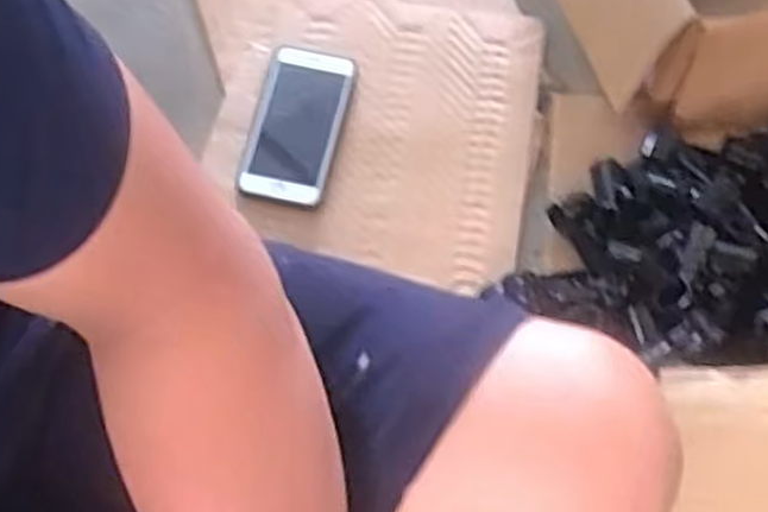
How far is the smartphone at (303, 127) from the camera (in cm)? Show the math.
Opposite edges: (318, 52), (275, 203)
True size across the line of sight ≈ 14.6 cm
Apparent size = √((318 - 275)² + (203 - 52)²) = 157 px
Focal length ≈ 950 px
Distance = focal length · true size / apparent size = 950 · 14.6 / 157 = 88.3 cm
